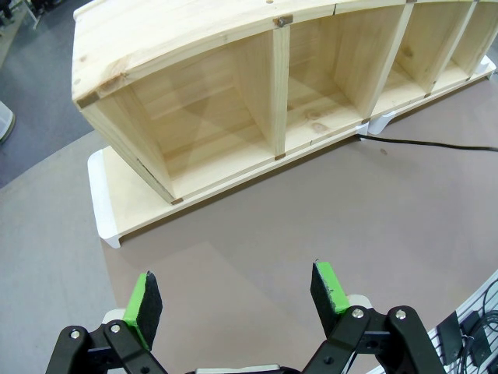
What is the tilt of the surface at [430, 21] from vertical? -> 4°
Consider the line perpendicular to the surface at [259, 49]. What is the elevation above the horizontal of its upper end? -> 1°
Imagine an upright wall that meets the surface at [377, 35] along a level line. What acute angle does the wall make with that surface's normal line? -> 89°
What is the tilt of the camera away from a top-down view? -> 23°
